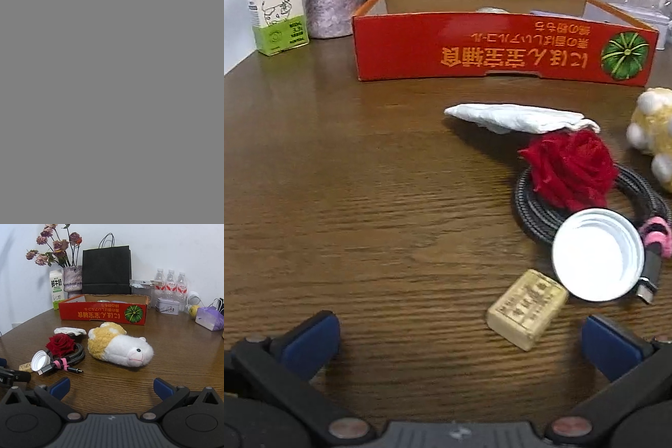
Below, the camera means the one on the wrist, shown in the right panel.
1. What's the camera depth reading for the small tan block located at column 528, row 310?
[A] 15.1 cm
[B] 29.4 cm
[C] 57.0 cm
A
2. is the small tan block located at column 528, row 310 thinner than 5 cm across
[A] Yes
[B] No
A
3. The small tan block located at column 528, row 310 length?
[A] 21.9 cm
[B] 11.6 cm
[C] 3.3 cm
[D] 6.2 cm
C
